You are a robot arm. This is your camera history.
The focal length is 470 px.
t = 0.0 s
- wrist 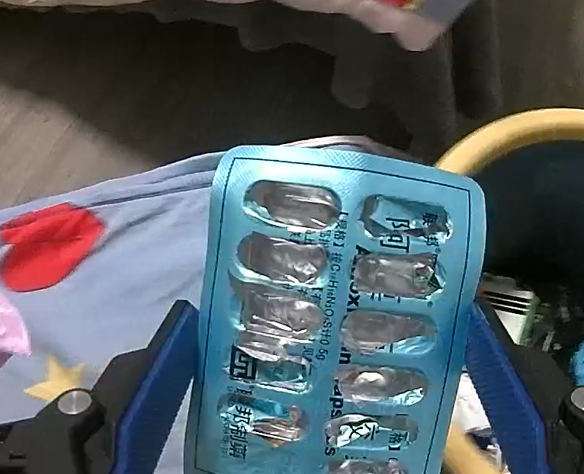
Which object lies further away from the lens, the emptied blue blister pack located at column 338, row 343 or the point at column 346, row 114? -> the point at column 346, row 114
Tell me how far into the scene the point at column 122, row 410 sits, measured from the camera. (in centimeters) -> 7.7 cm
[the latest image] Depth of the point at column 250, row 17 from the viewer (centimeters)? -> 44.1 cm
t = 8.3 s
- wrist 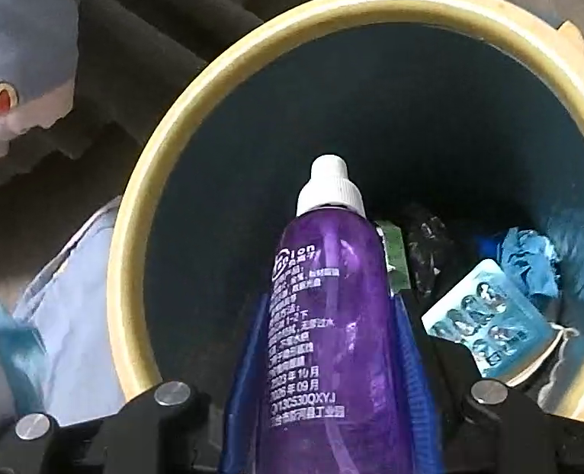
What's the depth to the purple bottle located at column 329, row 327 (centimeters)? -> 10.2 cm
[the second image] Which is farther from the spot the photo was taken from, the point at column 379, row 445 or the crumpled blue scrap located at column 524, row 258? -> the crumpled blue scrap located at column 524, row 258
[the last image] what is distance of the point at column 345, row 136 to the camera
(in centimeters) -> 29.4 cm
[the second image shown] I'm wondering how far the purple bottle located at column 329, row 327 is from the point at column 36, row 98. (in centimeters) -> 23.3 cm
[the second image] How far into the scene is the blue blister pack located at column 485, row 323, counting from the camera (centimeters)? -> 28.2 cm
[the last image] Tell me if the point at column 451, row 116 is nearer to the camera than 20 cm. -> nope
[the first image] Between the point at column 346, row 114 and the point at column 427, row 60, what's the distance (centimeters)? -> 22.6 cm
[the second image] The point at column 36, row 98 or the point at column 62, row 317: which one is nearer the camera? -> the point at column 36, row 98
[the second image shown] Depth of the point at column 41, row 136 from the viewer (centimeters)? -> 47.8 cm
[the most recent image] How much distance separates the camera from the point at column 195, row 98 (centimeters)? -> 25.6 cm
